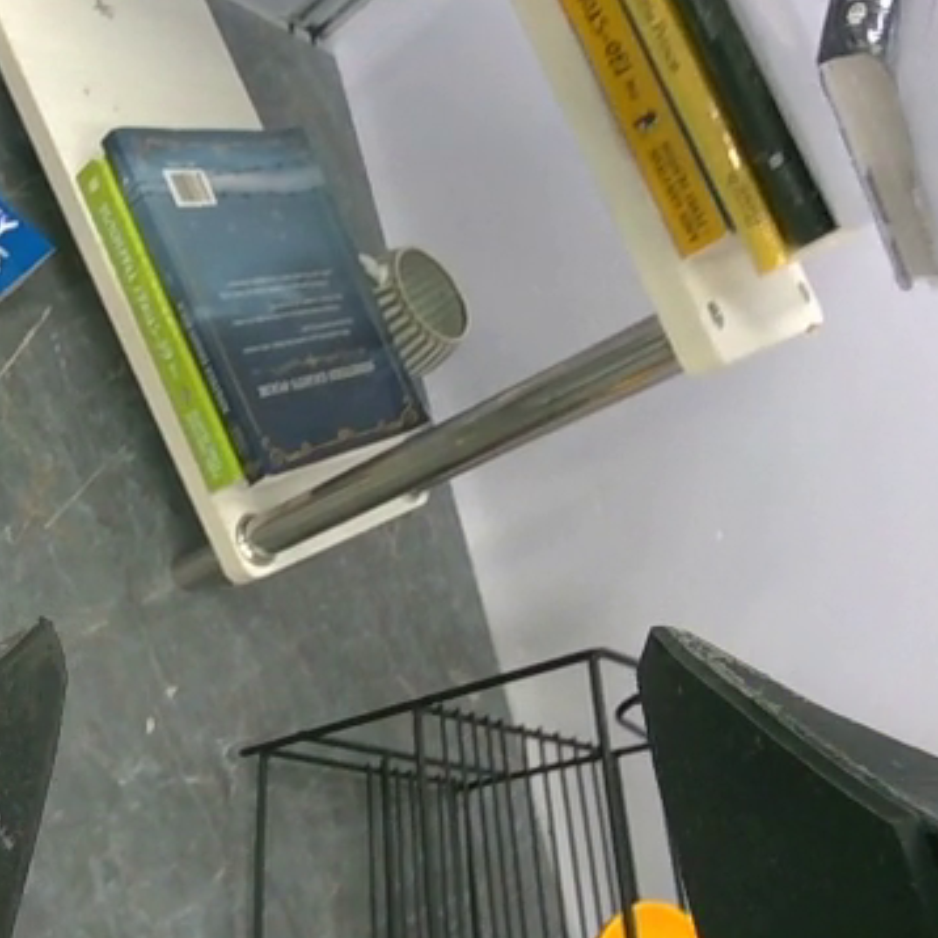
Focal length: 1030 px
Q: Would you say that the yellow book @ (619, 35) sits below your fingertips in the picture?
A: No.
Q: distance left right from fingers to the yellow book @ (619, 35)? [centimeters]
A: Right: 10.3 centimeters.
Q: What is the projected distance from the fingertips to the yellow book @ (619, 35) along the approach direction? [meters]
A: 0.314 meters.
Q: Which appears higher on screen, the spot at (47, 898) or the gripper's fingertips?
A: The gripper's fingertips.
